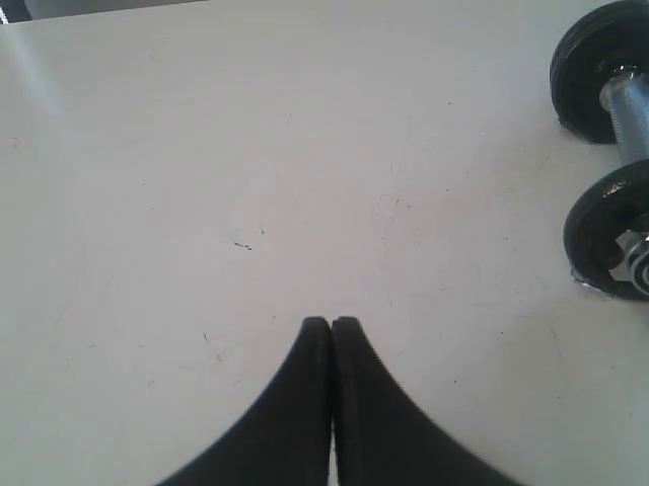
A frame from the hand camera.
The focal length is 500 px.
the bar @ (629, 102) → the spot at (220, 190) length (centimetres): 28
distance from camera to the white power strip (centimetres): not in frame
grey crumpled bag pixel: can't see any grey crumpled bag
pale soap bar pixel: not in this picture
